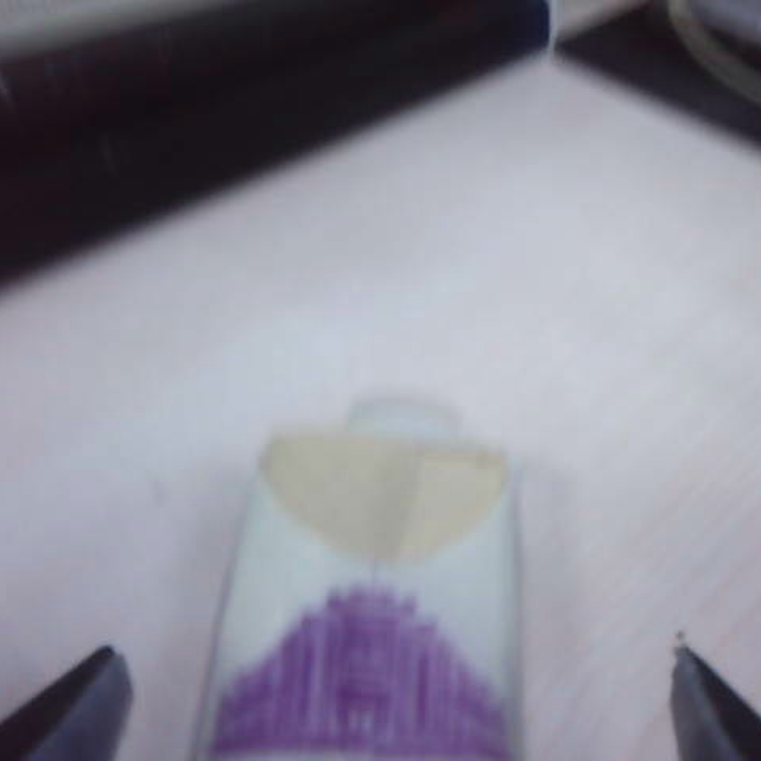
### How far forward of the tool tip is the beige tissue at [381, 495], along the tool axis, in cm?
4.2 cm

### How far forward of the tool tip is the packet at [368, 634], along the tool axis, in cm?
1.6 cm

